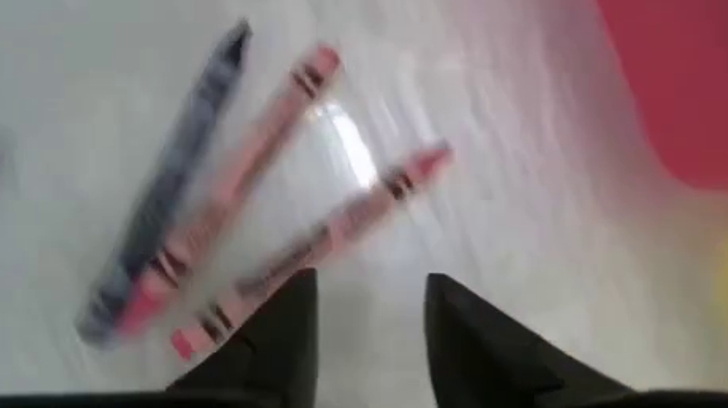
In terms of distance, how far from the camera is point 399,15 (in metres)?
0.160

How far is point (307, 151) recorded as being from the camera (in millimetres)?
149

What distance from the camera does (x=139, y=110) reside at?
139mm

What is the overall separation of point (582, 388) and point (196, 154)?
110mm

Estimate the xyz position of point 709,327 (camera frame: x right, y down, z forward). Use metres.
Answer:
(0.109, 0.039, 0.172)

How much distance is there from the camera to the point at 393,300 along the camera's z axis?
0.150m

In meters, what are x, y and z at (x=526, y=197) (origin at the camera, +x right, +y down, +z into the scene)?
(0.049, -0.002, 0.163)

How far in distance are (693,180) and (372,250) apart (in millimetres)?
105

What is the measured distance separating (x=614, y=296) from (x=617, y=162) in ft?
0.138

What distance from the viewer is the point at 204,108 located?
14.2 centimetres

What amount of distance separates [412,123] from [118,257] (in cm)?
9.2

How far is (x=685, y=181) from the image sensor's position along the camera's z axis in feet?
0.571

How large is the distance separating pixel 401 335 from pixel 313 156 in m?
0.057

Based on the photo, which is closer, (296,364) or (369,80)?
(296,364)

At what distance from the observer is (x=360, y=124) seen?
0.153 m

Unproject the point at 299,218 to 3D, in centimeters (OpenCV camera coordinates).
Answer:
(-1.9, 0.4, 14.6)

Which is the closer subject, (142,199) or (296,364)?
(296,364)

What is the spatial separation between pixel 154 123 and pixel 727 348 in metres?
0.189

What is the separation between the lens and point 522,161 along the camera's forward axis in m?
0.164

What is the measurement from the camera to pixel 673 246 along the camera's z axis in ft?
0.565

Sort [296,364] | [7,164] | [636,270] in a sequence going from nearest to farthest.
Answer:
[296,364] → [7,164] → [636,270]

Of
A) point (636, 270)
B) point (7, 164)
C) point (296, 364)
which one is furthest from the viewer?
point (636, 270)

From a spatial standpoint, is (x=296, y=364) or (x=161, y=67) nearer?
(x=296, y=364)
